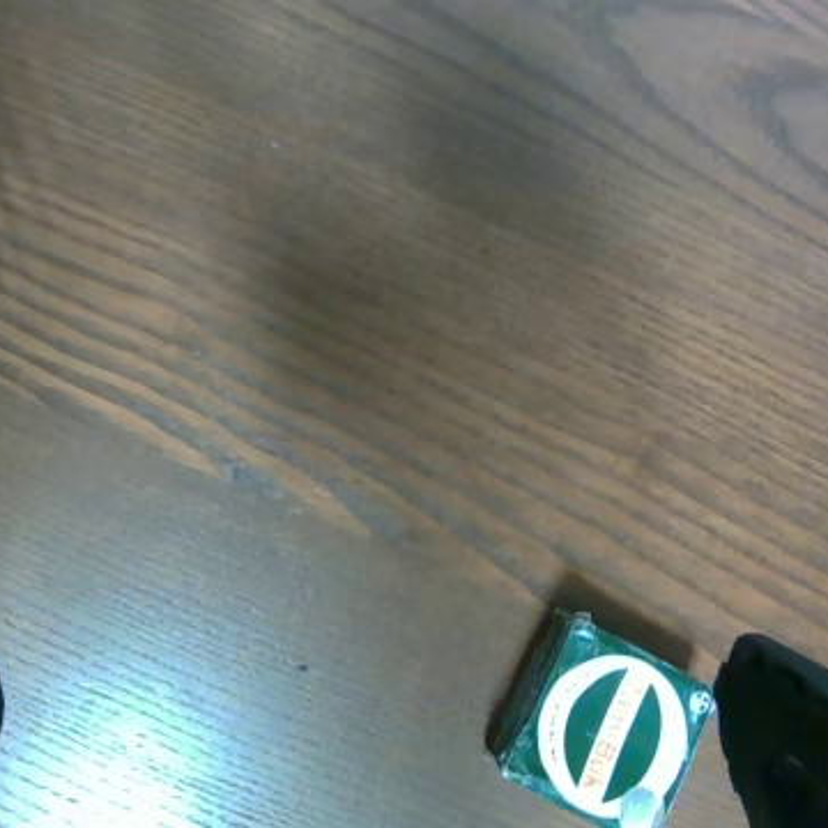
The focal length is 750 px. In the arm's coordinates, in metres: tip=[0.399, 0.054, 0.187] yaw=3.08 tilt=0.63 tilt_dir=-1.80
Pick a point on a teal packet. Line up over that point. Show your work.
Teal packet: pixel (594, 732)
Spot straight below the gripper: (288, 584)
Offset right in the picture ≈ 0.109 m
Offset up in the picture ≈ -0.049 m
Picture right, in the arm's axes = (cos(yaw), sin(yaw)) = (cos(3.08), sin(3.08)) = (-0.998, 0.062)
Picture up, in the arm's axes = (-sin(yaw), cos(yaw)) = (-0.062, -0.998)
Move = offset right · picture right + offset up · picture up = 0.109 · (-0.998, 0.062) + (-0.049) · (-0.062, -0.998) = (-0.106, 0.056) m
Goal = tip + move = (0.399, 0.054) + (-0.106, 0.056) = (0.293, 0.110) m
Distance to move = √((-0.106)² + 0.056²) = 0.120 m
Lined up before moving (within 0.02 m)? 0.120 ≥ 0.02, so no
